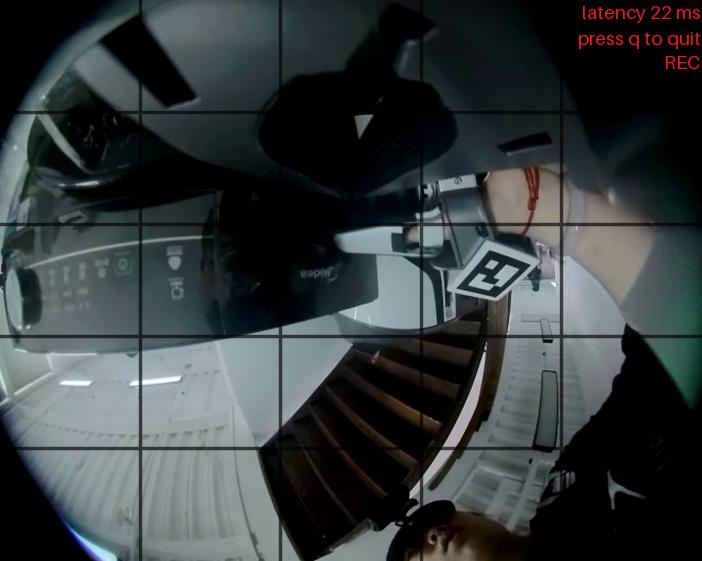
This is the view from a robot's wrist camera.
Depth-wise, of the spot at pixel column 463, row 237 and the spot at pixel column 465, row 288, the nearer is the spot at pixel column 463, row 237.
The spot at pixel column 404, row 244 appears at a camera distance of 13.7 centimetres.
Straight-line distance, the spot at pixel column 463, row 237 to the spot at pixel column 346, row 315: 52.9 centimetres.
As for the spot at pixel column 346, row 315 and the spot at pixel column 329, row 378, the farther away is the spot at pixel column 329, row 378.
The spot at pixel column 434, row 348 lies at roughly 126.0 centimetres from the camera.
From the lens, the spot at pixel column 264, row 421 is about 129.8 centimetres away.
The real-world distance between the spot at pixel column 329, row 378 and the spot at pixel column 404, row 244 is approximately 189.2 centimetres.
